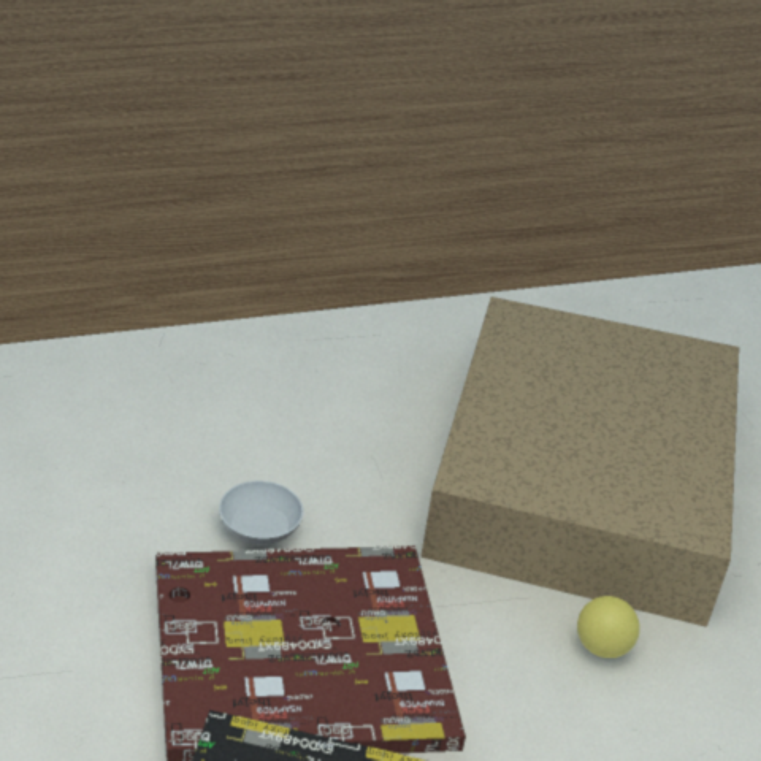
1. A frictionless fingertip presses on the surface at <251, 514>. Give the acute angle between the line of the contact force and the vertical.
1 deg
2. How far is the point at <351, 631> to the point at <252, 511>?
0.139 meters
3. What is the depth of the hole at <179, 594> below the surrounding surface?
0.008 meters
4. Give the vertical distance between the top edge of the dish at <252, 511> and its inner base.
0.015 meters
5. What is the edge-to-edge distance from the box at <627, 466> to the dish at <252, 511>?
0.086 meters
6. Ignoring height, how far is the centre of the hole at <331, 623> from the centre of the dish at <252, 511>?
0.113 meters
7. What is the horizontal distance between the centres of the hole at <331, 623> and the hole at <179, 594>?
0.102 meters
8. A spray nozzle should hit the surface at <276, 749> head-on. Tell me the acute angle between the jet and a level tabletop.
90 deg
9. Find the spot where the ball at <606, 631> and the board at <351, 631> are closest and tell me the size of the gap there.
0.091 meters
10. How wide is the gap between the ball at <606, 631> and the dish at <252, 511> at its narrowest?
0.199 meters
